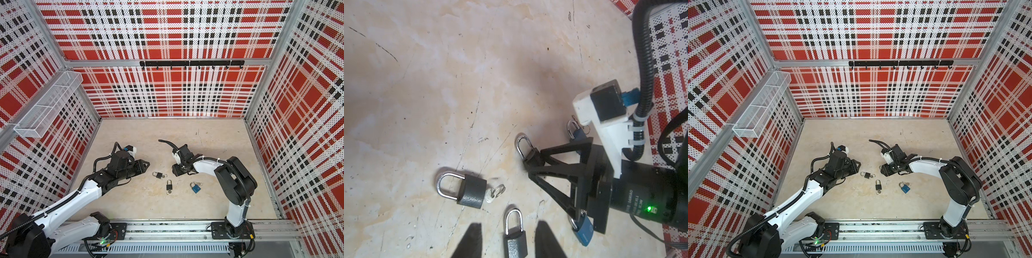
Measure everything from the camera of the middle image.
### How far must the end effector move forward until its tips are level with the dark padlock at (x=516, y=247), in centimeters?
roughly 9.4 cm

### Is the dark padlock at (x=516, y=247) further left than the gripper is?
nope

